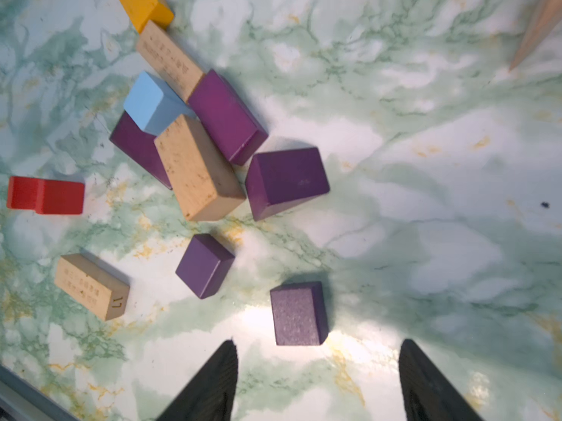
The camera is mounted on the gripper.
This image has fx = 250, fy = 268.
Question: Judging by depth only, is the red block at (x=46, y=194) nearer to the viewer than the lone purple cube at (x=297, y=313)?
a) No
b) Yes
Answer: a

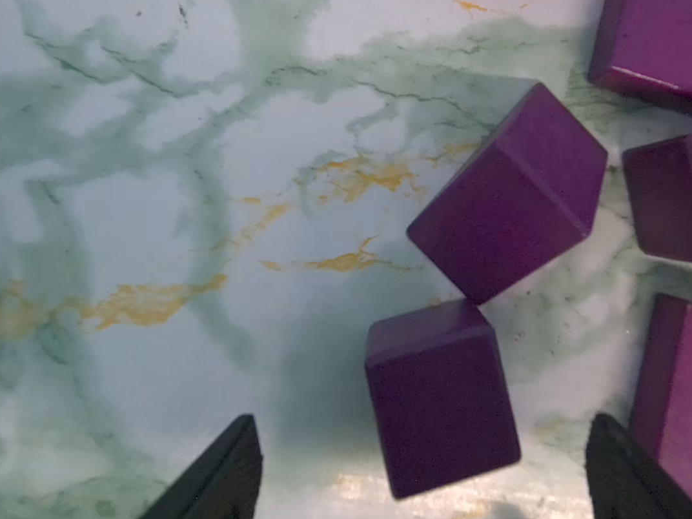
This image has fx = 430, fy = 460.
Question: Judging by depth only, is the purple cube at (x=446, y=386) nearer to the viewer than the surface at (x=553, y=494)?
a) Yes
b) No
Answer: a

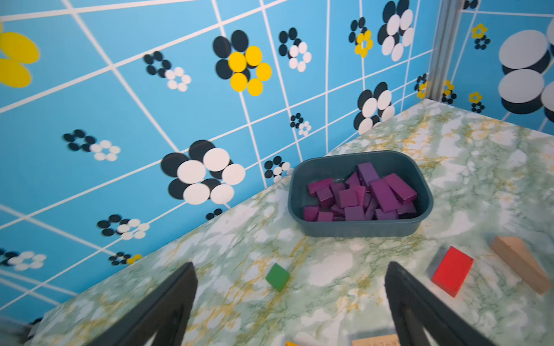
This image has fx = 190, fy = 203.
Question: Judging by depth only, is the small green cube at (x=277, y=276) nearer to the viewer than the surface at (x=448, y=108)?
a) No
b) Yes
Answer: b

